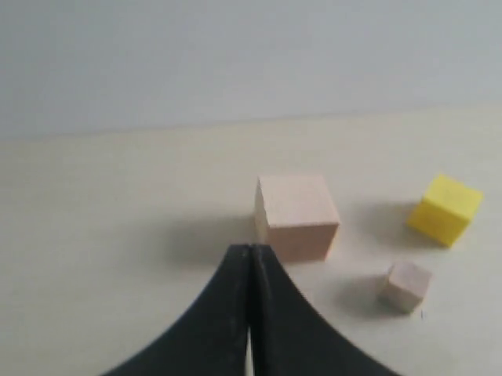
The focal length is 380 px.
Do the fingers need to come up or go down in the wrist cam's view to aim at the small cube at [405, 287]? Tell me briefly. -> In the picture, down.
Is the large pale wood cube at [296, 219] on the left or right of the gripper as seen in the photo? Answer in a sentence. -> The answer is right.
Would moving the gripper 30 inches in its pointing direction leave it still before the yellow cube at [449, 205]? (yes/no) -> No
how far do I still have to push forward to be even with the large pale wood cube at [296, 219]
(in inches) Tell me briefly. -> Close to 10.5 inches.
